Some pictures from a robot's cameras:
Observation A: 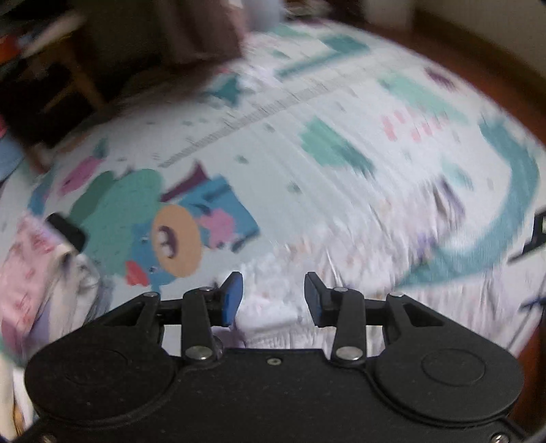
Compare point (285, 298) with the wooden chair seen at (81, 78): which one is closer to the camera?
Point (285, 298) is the nearer one.

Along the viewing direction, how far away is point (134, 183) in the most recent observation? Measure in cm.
The camera is 55.5 centimeters from point (134, 183) in the most recent observation.

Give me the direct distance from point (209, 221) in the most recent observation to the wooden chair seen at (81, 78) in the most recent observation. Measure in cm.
I get 77.3 centimeters.

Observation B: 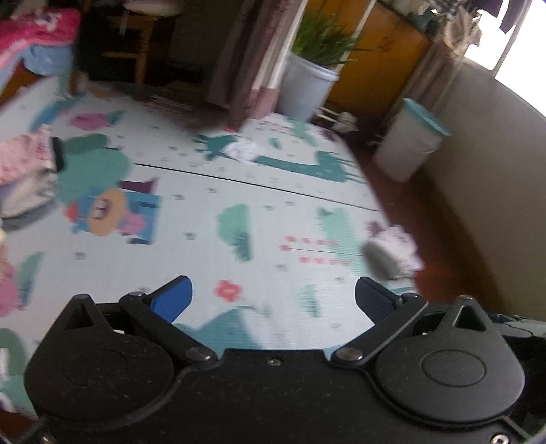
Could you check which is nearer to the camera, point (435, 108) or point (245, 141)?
Looks like point (245, 141).

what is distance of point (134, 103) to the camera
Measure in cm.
The camera is 95.0 centimeters from point (134, 103).

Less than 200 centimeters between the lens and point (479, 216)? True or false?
true

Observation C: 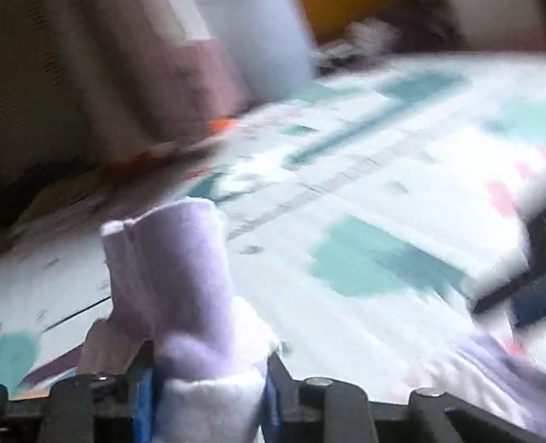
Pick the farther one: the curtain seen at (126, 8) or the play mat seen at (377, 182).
The curtain is farther.

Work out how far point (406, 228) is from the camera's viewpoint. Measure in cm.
50.5 centimeters, roughly.

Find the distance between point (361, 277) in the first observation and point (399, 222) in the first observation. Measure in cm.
Just about 12.3 centimeters.

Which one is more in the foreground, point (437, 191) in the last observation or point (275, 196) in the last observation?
Point (437, 191) in the last observation is closer to the camera.

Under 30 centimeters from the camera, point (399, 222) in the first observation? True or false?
false

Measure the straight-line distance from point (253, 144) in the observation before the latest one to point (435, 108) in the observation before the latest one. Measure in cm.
~140.3 centimeters

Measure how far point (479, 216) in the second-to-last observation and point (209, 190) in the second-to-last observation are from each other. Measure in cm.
I'd say 143.5 centimeters.

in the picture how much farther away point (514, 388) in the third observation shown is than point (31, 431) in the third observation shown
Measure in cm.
Point (514, 388) in the third observation shown is 19.2 centimeters farther back.

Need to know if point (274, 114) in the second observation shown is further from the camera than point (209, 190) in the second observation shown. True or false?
true

